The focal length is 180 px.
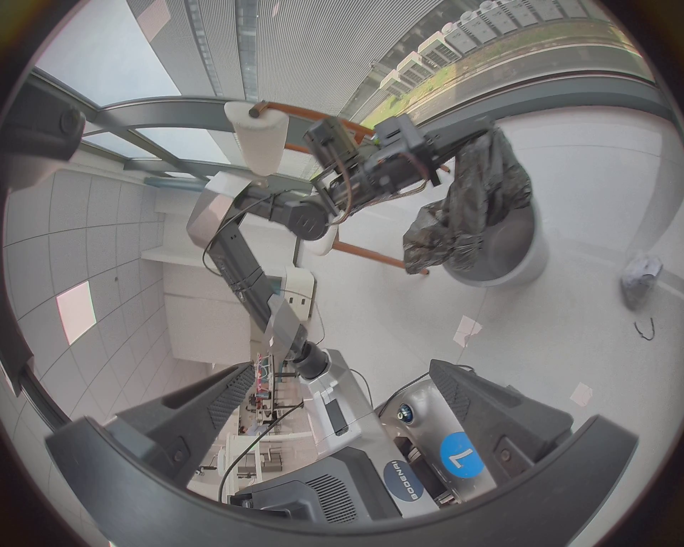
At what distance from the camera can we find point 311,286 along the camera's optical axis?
2.104 meters

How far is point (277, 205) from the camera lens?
246mm

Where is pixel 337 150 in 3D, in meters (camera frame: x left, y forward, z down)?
(0.004, 0.198, -0.150)

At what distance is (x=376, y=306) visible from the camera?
100.0 cm

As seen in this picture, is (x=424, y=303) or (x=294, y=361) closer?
(x=294, y=361)

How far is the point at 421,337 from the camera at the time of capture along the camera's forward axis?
2.208ft

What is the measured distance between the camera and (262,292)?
34.8 cm

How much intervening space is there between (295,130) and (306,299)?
1.694 meters

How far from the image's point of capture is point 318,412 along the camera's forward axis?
1.203 feet

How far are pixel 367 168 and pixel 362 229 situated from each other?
3.567 ft

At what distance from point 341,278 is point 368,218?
53.5 cm

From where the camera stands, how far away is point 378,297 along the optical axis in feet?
3.270

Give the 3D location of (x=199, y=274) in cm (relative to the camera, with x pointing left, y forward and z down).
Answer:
(283.5, 316.0, 0.9)

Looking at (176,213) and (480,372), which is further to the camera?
(176,213)

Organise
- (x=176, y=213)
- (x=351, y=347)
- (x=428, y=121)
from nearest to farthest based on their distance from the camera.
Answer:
(x=428, y=121) < (x=351, y=347) < (x=176, y=213)

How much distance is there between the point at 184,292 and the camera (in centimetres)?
309.7

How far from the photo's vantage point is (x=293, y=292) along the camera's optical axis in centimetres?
203.0

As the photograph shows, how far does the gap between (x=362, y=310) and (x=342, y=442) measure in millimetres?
870

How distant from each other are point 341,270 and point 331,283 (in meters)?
0.246

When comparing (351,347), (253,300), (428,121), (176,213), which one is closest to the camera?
(253,300)

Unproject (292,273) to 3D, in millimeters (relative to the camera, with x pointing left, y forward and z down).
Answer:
(557, 2073, -3)

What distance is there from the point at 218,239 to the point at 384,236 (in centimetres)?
87.5

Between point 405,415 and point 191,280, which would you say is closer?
point 405,415
